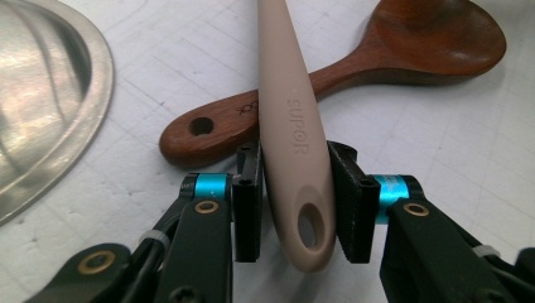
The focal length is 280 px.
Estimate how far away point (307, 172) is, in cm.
7.4
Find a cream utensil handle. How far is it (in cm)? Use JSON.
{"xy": [292, 135], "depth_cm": 8.0}
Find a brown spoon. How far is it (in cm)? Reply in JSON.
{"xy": [433, 41], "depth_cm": 15.4}
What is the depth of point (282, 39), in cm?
10.6
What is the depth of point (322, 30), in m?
0.168
